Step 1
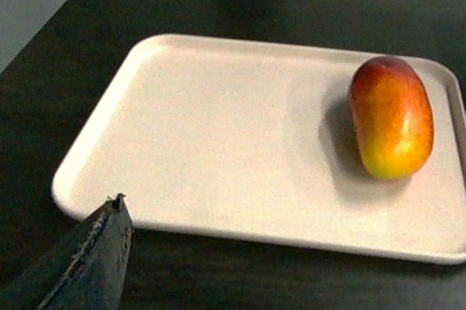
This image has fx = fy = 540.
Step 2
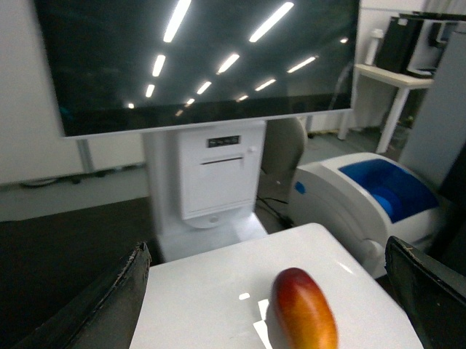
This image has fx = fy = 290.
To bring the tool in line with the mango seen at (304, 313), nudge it right.
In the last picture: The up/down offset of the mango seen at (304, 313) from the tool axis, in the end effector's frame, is 8 inches down.
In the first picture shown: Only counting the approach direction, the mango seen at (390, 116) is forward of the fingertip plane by 9 inches.
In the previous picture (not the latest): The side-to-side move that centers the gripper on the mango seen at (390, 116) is 2 inches right.
